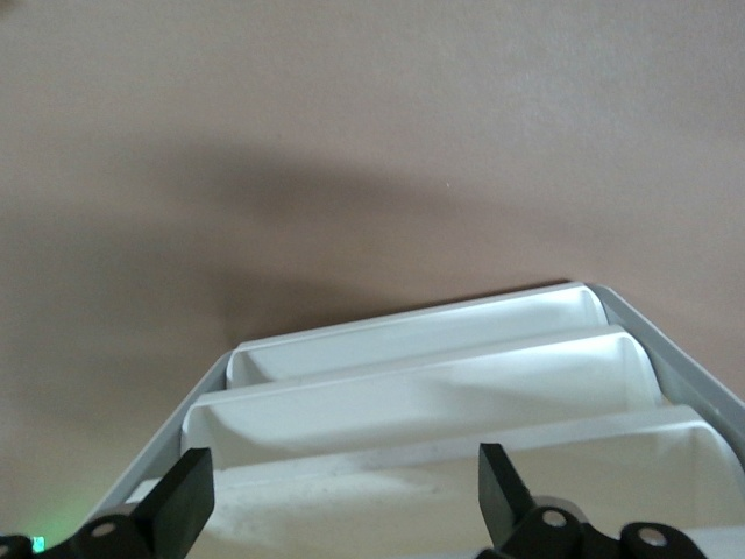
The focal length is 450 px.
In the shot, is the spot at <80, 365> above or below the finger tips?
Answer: Above
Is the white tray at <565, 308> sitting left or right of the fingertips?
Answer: Right
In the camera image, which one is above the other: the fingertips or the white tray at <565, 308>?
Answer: The white tray at <565, 308>
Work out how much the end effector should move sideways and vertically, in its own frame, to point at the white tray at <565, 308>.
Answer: 13.2 centimetres right / 3.6 centimetres up
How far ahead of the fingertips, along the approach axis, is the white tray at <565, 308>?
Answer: Roughly 12.9 centimetres
